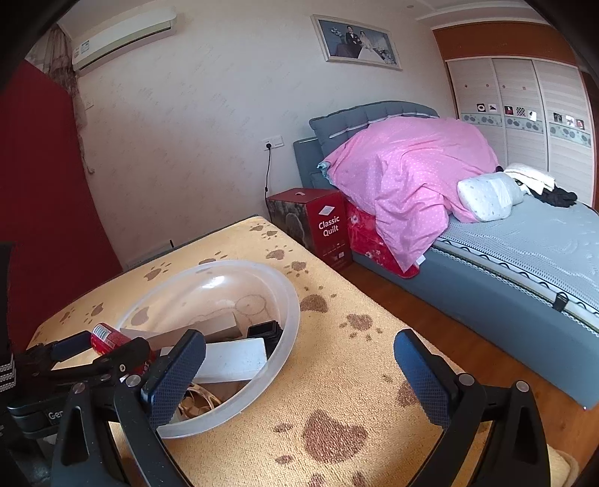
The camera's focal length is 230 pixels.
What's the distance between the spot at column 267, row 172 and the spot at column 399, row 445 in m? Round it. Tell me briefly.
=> The distance is about 1.7 meters.
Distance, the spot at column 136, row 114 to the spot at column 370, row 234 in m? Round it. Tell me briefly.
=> They're about 1.8 meters apart.
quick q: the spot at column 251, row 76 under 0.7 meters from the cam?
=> No
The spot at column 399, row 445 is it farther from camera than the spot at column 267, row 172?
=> No
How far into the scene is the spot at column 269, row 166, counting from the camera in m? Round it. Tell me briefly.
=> The spot at column 269, row 166 sits about 1.6 meters away.
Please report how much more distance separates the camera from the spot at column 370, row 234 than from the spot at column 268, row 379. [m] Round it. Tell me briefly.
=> The gap is 1.1 meters.
